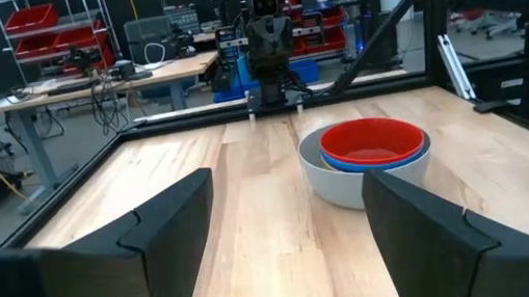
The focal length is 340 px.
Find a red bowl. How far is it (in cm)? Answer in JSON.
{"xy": [368, 140], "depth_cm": 45.4}
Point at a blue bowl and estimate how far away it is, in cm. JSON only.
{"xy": [343, 166], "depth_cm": 37.0}
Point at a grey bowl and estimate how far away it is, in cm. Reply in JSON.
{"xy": [336, 186], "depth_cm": 37.7}
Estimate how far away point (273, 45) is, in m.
0.54
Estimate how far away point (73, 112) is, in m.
4.74
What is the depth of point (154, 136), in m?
0.79
